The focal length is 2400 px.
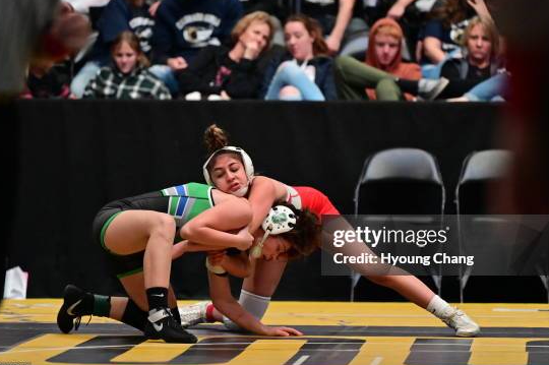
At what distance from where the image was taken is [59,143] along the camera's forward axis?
53.9 ft

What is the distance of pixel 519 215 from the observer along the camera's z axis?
156 inches

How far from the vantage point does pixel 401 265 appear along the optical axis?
15880mm

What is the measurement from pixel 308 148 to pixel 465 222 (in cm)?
120

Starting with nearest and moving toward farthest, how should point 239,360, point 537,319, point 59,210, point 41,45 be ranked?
point 41,45 < point 239,360 < point 537,319 < point 59,210

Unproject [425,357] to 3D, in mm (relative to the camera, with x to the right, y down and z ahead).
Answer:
(672, 778, 10708)

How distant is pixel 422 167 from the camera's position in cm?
1618

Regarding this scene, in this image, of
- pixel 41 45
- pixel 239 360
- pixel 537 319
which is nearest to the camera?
pixel 41 45

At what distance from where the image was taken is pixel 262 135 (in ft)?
53.4

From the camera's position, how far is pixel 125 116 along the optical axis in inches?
646

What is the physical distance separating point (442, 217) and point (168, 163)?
76.0 inches

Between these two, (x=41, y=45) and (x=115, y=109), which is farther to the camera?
(x=115, y=109)

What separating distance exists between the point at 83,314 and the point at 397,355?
2.20 meters

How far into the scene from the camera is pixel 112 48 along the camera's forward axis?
17587 mm

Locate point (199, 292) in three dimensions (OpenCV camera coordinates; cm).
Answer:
(-51, 75, 1645)

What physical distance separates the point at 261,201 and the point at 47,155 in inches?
179

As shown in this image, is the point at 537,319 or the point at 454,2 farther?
the point at 454,2

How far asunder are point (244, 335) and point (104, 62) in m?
6.32

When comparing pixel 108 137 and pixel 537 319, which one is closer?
pixel 537 319

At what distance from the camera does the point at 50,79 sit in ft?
58.0

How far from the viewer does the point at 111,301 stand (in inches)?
494

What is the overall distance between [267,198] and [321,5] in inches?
292

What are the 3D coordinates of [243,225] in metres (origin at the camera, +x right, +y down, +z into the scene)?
(-0.15, 0.21, 11.82)
